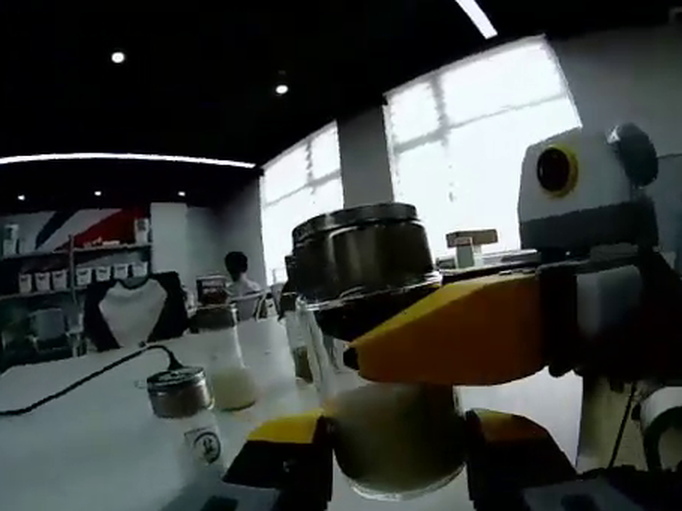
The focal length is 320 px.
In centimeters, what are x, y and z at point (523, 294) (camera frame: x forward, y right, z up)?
(6.3, 4.2, -0.9)

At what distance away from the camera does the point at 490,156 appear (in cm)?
220.2

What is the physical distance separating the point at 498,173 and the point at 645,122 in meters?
1.280

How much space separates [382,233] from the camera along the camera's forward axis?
0.080 m

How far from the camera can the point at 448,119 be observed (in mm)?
2445

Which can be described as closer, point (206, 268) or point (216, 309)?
point (216, 309)

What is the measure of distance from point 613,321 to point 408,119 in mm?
3030

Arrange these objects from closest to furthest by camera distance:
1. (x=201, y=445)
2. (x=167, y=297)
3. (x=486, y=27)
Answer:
(x=201, y=445) < (x=167, y=297) < (x=486, y=27)

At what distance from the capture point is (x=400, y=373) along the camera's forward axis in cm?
6.1

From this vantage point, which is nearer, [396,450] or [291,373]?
[396,450]

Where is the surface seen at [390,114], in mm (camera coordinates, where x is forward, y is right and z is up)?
(2888, 440, 1404)

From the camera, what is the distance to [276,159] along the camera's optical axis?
4188mm

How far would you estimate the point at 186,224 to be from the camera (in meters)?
4.911

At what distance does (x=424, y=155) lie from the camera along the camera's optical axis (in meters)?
2.628

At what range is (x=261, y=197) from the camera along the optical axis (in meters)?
4.494

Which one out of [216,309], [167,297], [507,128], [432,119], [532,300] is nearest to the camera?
[532,300]

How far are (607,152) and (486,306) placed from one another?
111mm

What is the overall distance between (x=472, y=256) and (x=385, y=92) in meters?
2.435

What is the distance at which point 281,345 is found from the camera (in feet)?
2.289

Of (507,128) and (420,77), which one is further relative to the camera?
(420,77)

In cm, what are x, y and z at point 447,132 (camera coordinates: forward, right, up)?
(246.4, 87.5, 107.7)

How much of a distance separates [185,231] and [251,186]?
1411mm

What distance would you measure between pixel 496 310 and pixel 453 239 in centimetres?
185.0
